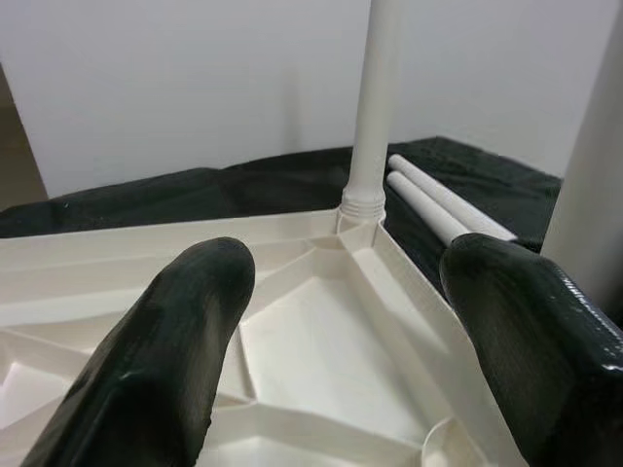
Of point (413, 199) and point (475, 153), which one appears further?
point (475, 153)

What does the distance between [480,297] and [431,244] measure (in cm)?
37.8

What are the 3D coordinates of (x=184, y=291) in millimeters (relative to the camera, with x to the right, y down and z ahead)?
(-23, 11, 70)

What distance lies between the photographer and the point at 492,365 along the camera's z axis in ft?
0.261

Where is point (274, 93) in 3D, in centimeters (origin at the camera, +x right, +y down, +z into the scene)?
(-5.9, -20.3, 57.5)

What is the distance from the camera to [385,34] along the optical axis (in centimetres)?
35.6

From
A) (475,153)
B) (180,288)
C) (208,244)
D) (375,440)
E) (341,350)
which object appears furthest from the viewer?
(475,153)

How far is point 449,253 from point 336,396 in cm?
20.9

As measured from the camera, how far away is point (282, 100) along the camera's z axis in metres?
0.586

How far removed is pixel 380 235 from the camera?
416 millimetres

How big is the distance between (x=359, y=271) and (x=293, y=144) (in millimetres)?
321

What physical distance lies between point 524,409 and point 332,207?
0.448 meters

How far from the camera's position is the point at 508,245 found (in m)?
0.084

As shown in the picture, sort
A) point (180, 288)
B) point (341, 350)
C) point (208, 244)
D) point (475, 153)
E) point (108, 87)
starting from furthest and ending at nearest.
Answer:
point (475, 153)
point (108, 87)
point (341, 350)
point (208, 244)
point (180, 288)

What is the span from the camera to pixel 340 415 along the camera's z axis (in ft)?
0.861

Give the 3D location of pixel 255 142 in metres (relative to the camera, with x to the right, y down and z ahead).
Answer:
(-0.091, -0.135, 0.595)

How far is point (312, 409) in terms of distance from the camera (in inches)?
10.45

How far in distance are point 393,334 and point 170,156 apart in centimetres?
39.2

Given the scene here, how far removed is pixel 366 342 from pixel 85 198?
0.395 metres

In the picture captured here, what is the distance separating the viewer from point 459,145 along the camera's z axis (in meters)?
0.756

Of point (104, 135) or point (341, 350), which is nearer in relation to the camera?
point (341, 350)

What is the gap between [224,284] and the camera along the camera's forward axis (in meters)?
0.084

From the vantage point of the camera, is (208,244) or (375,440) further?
(375,440)
